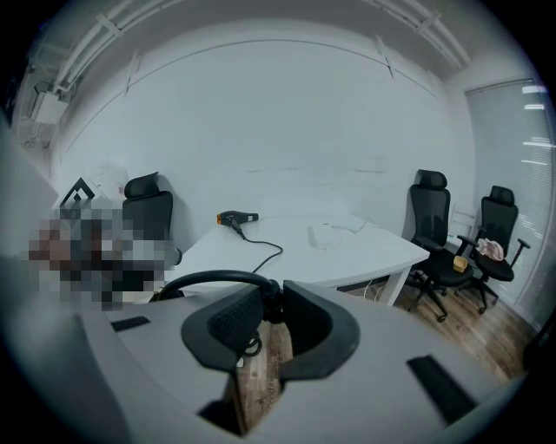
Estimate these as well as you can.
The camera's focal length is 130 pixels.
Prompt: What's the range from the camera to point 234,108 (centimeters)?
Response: 67.1

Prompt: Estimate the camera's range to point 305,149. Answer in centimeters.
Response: 76.7

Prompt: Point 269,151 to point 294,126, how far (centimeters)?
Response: 23.2

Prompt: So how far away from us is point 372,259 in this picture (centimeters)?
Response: 34.8

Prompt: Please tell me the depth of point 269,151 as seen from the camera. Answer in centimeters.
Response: 76.1

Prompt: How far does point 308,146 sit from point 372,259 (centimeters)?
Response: 72.8

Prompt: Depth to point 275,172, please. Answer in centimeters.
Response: 79.5

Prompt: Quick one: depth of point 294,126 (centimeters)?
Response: 72.4

